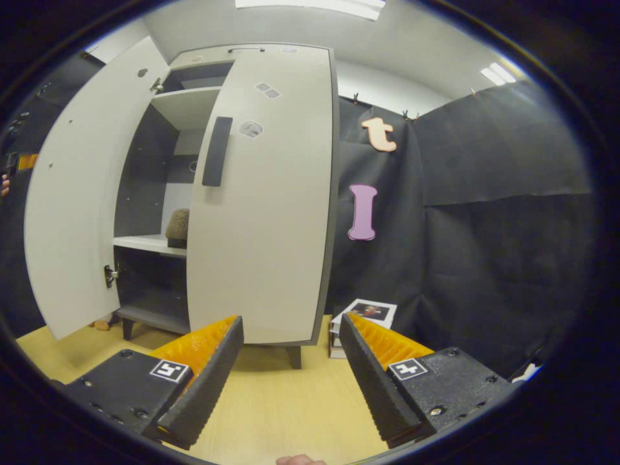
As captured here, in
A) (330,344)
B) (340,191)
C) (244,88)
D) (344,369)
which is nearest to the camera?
(244,88)

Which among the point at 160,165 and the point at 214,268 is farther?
the point at 160,165

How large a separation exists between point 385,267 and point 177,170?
41.24 inches

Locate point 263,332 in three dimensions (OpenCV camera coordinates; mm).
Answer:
(-88, 226, 361)

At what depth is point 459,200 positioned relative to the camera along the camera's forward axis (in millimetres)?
845

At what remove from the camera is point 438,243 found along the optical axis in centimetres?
97.6

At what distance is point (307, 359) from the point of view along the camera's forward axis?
1.475 ft

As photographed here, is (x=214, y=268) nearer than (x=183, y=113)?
Yes

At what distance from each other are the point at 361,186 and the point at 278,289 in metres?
0.77

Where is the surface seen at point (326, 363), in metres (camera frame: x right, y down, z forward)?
(0.054, 0.383, 0.434)

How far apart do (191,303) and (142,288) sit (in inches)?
11.23

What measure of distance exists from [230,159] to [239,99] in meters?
0.17

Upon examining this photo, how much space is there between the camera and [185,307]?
1.408 ft

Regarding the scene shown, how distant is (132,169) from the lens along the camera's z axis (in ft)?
1.16

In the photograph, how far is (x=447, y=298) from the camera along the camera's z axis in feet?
2.97

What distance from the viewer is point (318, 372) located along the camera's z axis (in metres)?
0.39

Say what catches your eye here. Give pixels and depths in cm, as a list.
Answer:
- shoe cabinet [259,194]: 35.6 cm

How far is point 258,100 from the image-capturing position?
345mm
